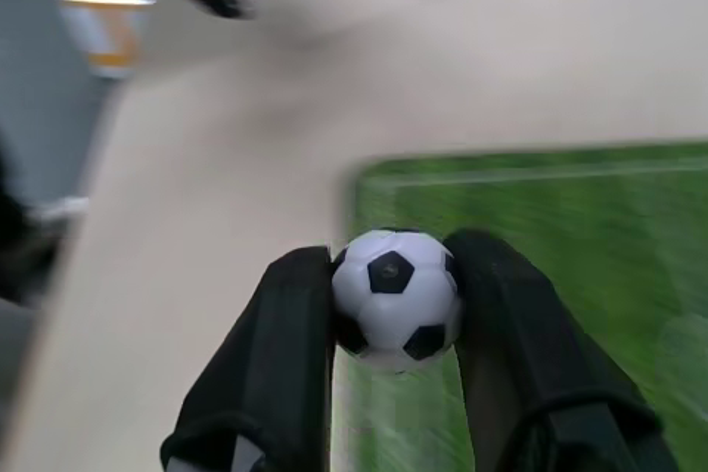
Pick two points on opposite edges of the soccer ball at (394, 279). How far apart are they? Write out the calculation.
True size ≈ 2.1 cm
Opposite edges: (389, 230), (405, 370)
Apparent size = √((405 - 389)² + (370 - 230)²) = 141 px
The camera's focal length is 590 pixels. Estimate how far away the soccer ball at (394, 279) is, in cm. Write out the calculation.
Distance = focal length · true size / apparent size = 590 · 2.1 / 141 = 8.8 cm
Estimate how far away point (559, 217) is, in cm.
21.7
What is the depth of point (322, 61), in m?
0.285
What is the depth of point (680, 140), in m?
0.237
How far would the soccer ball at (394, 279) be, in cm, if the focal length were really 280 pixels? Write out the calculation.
Distance = focal length · true size / apparent size = 280 · 2.1 / 141 = 4.2 cm
